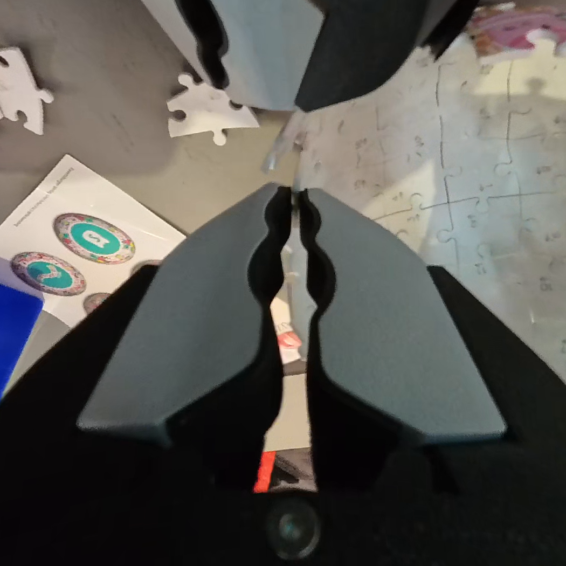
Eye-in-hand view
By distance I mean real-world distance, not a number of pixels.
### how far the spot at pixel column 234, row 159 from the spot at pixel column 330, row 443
approx 15 centimetres

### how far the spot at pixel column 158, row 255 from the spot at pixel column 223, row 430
approx 20 centimetres

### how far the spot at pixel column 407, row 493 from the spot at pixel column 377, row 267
approx 5 centimetres

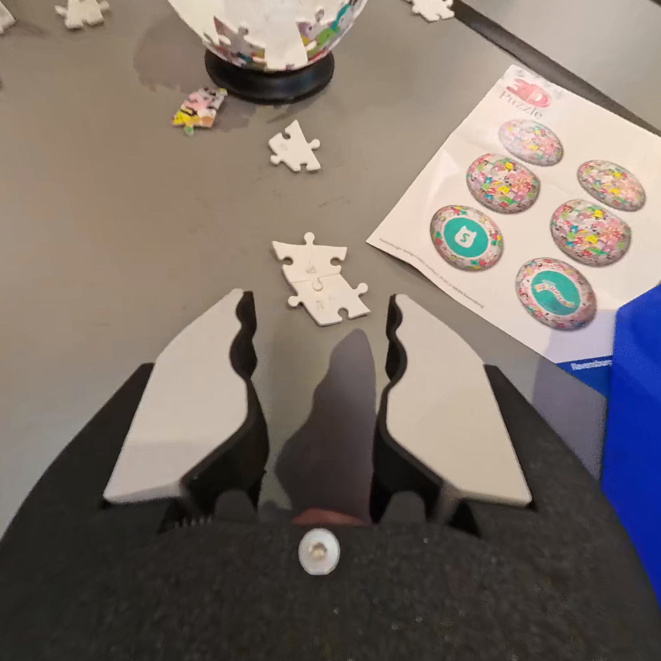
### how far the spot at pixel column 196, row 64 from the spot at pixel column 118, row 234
approx 15 centimetres

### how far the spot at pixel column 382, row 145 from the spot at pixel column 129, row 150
approx 16 centimetres

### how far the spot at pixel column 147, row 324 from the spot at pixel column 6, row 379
approx 6 centimetres

